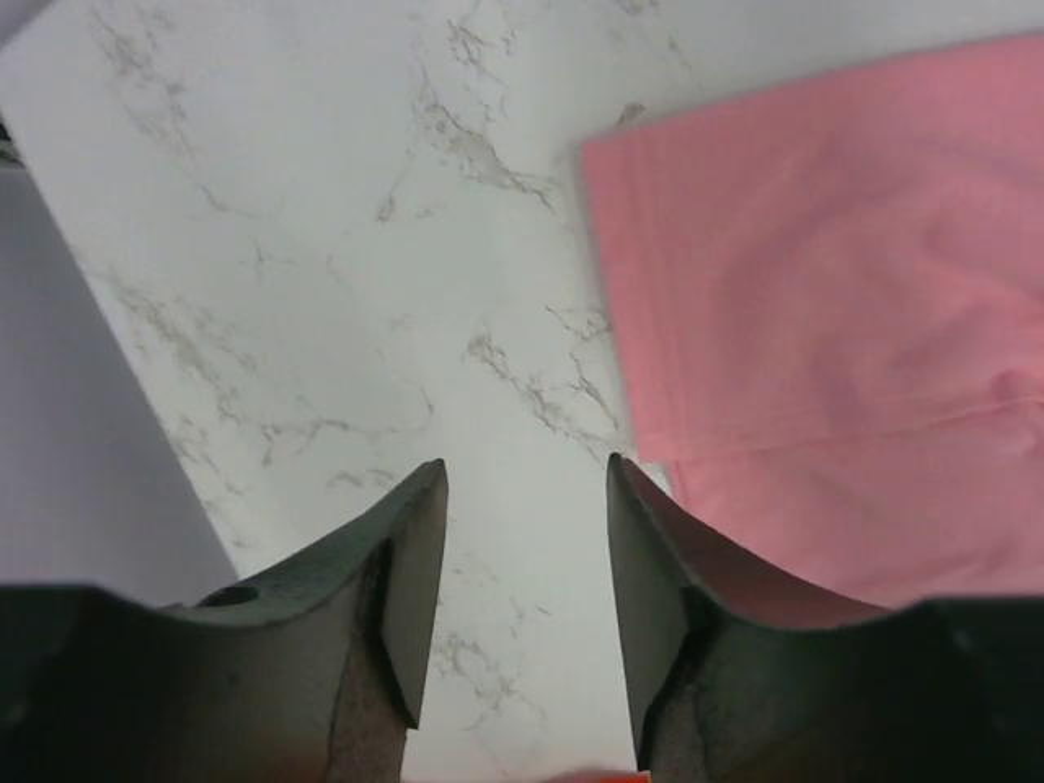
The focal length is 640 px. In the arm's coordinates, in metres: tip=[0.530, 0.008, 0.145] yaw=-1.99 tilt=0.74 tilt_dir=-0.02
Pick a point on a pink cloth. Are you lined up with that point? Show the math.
Pink cloth: pixel (821, 245)
Where the gripper would land if lowered straight down: (631, 377)
Error right in the picture ≈ 0.069 m
Error up in the picture ≈ 0.054 m
Picture right, in the arm's axes = (cos(yaw), sin(yaw)) = (cos(-1.99), sin(-1.99)) = (-0.407, -0.913)
Picture up, in the arm's axes = (-sin(yaw), cos(yaw)) = (0.913, -0.407)
Move = error right × picture right + error up × picture up = 0.069 × (-0.407, -0.913) + 0.054 × (0.913, -0.407) = (0.021, -0.085) m
Goal = tip + move = (0.530, 0.008) + (0.021, -0.085) = (0.551, -0.077) m
Length of the move = √(0.021² + (-0.085)²) = 0.088 m
Lined up (within 0.02 m)? 0.088 ≥ 0.02, so no
